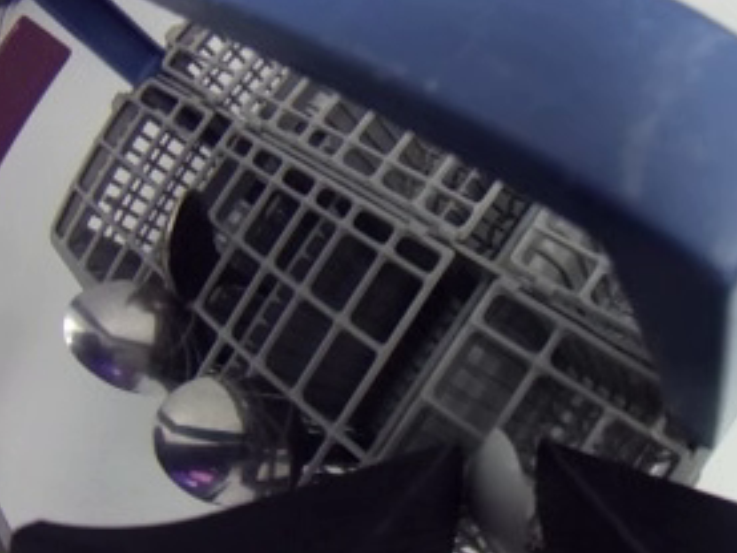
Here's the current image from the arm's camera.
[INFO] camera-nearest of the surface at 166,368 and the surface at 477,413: The surface at 477,413.
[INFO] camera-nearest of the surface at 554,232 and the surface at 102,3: The surface at 554,232.
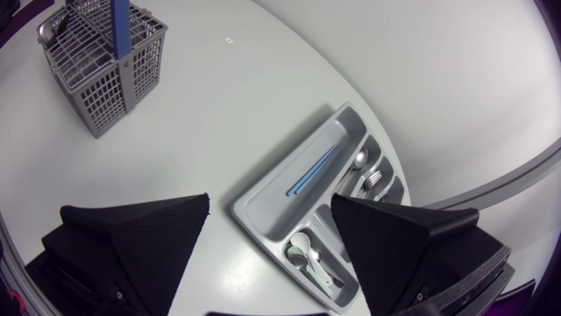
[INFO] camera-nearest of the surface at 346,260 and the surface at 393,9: The surface at 346,260.
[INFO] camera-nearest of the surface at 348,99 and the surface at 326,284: The surface at 326,284.
